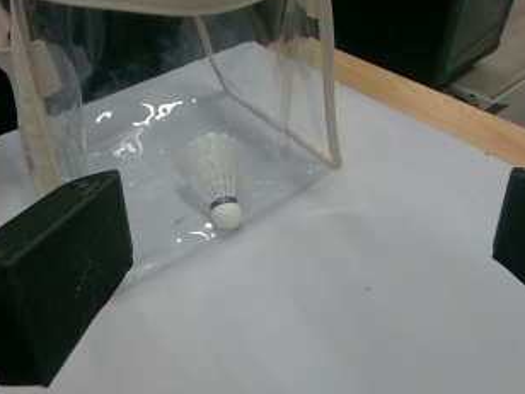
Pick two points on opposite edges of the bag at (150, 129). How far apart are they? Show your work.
Actual size ≈ 23.0 cm
Edge pixels: (22, 137), (333, 119)
Apparent size = √((333 - 22)² + (137 - 119)²) = 312 px
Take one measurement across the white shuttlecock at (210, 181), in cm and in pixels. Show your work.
Actual size ≈ 4.3 cm
Edge pixels: (188, 181), (236, 181)
Apparent size = 236 - 188 = 48 px
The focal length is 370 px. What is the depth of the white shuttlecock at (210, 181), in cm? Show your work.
Depth = focal length · actual size / apparent size = 370 · 4.3 / 48 = 33.1 cm
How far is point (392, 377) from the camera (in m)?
0.231
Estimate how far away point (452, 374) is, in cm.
23.1
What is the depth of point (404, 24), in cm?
141.5
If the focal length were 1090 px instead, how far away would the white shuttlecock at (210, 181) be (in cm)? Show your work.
Depth = focal length · actual size / apparent size = 1090 · 4.3 / 48 = 97.6 cm
